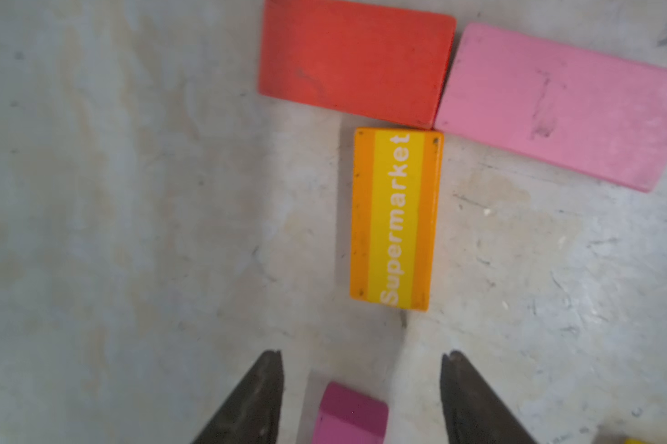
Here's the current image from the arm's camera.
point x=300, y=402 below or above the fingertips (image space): Below.
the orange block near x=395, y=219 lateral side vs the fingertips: Right.
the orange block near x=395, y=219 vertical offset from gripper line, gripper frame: Up by 0.04 m.
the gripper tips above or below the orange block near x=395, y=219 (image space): Below.
